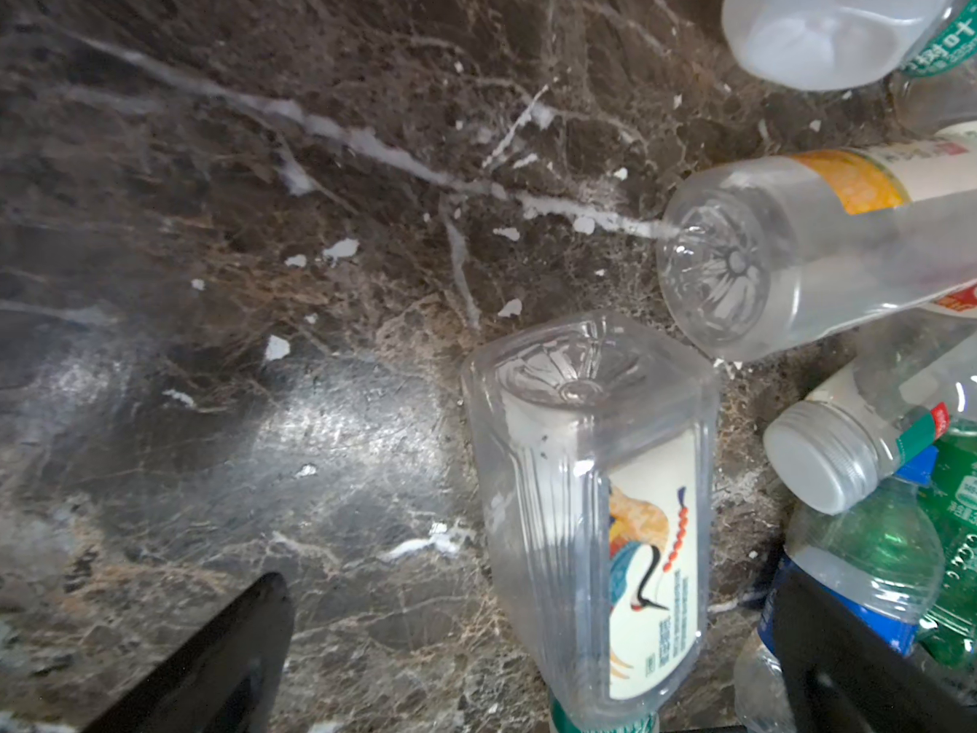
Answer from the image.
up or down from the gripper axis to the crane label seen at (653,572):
Down.
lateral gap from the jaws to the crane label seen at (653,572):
1.3 inches right.
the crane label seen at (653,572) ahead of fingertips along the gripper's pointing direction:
0.9 inches.
